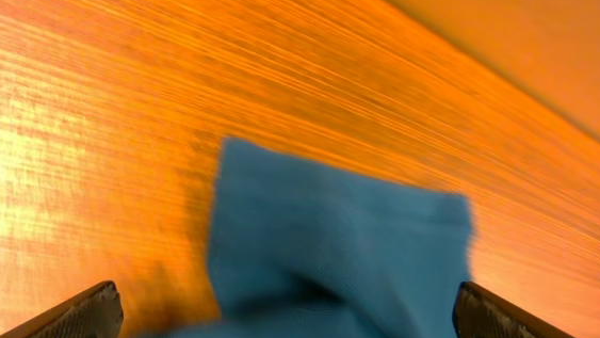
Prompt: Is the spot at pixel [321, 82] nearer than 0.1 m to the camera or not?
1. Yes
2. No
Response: 2

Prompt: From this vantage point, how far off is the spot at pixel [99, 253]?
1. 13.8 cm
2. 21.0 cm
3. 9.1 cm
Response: 1

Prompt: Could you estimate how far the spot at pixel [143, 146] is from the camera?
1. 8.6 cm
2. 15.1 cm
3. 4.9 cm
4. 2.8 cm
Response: 2

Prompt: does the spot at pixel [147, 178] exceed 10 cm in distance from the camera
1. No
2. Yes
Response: 2

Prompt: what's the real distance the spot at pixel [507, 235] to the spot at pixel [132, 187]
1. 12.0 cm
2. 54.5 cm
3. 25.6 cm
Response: 3

